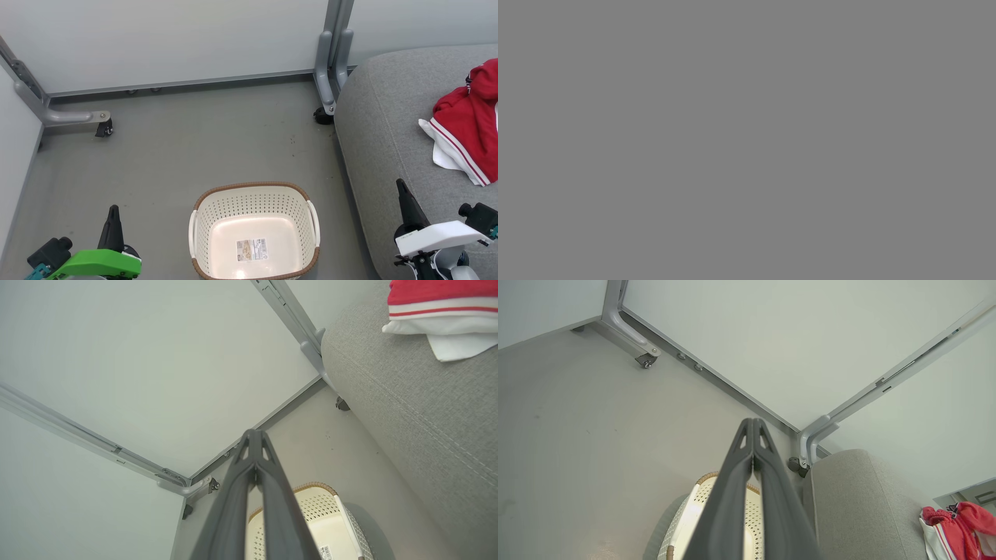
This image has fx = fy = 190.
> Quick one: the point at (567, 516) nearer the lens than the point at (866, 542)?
yes
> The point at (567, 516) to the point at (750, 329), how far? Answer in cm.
Best guess: 71.9 cm.
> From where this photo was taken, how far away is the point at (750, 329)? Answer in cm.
That's 69.4 cm.
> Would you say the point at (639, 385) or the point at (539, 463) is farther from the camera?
the point at (639, 385)
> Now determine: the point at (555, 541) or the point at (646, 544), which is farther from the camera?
The point at (646, 544) sits farther back.
